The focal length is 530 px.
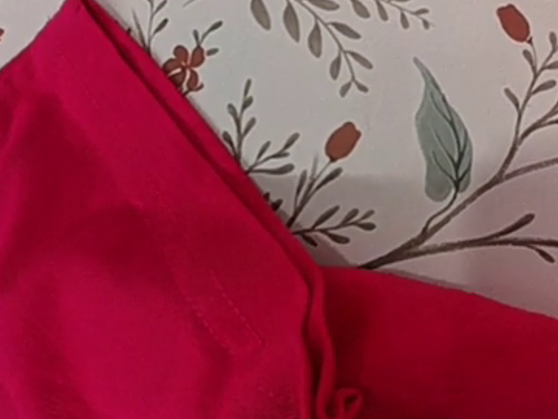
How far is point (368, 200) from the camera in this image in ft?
0.402

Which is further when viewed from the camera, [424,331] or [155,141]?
[155,141]

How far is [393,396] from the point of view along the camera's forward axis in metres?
0.112

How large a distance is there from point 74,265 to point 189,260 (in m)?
0.032

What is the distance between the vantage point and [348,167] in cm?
12.4

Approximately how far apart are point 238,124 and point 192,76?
0.75 inches

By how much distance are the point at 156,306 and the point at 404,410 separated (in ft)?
0.209

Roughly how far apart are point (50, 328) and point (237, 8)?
0.098 m

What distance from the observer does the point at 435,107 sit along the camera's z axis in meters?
0.116

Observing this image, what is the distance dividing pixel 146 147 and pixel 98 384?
0.064 meters

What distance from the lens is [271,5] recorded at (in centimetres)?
12.7

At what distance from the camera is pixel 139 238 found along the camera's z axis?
0.435ft

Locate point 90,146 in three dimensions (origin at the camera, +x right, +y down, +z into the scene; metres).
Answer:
(-0.052, -0.017, 0.140)

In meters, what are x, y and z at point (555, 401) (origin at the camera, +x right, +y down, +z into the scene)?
(0.059, 0.043, 0.099)

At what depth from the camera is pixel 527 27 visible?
0.108m

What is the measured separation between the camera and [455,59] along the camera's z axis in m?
0.114

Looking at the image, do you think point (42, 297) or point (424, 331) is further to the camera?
point (42, 297)

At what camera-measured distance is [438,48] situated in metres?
0.115

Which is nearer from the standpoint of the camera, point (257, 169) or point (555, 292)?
point (555, 292)

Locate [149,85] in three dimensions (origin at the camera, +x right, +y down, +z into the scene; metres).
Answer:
(-0.035, -0.033, 0.136)
